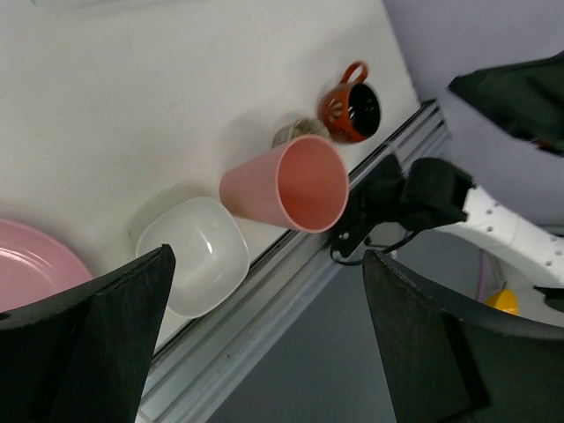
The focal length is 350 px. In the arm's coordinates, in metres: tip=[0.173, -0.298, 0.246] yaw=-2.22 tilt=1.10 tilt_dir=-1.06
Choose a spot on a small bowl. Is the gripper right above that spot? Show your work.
Small bowl: pixel (204, 237)
Going straight down, the gripper lands at: (126, 245)
Gap right in the picture ≈ 0.078 m
Gap up in the picture ≈ 0.009 m
Picture right, in the arm's axes = (cos(yaw), sin(yaw)) = (cos(-2.22), sin(-2.22)) = (-0.605, -0.797)
Picture up, in the arm's axes = (-sin(yaw), cos(yaw)) = (0.797, -0.605)
Move = gap right × picture right + gap up × picture up = 0.078 × (-0.605, -0.797) + 0.009 × (0.797, -0.605) = (-0.040, -0.068) m
Target = tip + move = (0.173, -0.298) + (-0.040, -0.068) = (0.133, -0.366) m
Distance to move = √((-0.040)² + (-0.068)²) = 0.079 m
Lined up (within 0.02 m)? 0.079 ≥ 0.02, so no
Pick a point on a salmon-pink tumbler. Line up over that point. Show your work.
Salmon-pink tumbler: pixel (293, 187)
Going straight down, the gripper lands at: (126, 245)
Gap right in the picture ≈ 0.144 m
Gap up in the picture ≈ 0.063 m
Picture right, in the arm's axes = (cos(yaw), sin(yaw)) = (cos(-2.22), sin(-2.22)) = (-0.605, -0.797)
Picture up, in the arm's axes = (-sin(yaw), cos(yaw)) = (0.797, -0.605)
Move = gap right × picture right + gap up × picture up = 0.144 × (-0.605, -0.797) + 0.063 × (0.797, -0.605) = (-0.037, -0.153) m
Target = tip + move = (0.173, -0.298) + (-0.037, -0.153) = (0.136, -0.451) m
Distance to move = √((-0.037)² + (-0.153)²) = 0.157 m
Lined up already (within 0.02 m)? 0.157 ≥ 0.02, so no
